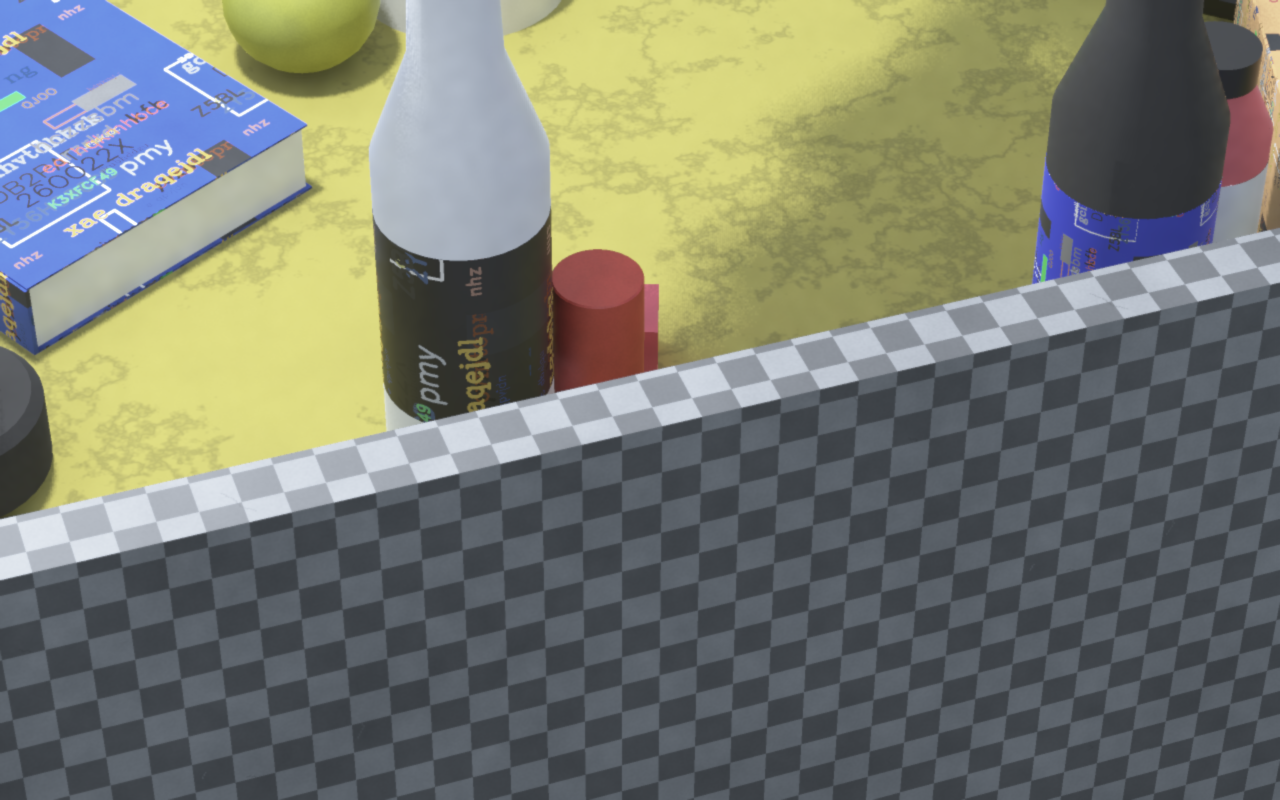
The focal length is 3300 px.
depth check: the spot at (435, 346) vs the spot at (1033, 219), which is farther The spot at (1033, 219)
distance from the spot at (1011, 181) to the spot at (440, 377)? Around 0.29 m
the spot at (1011, 181) or the spot at (440, 377) nearer to camera The spot at (440, 377)
How far does the spot at (519, 65) lie from the point of view of this shot? Around 1.36 m
The spot at (67, 60) and the spot at (1131, 202): which of them is farther from the lens? The spot at (67, 60)
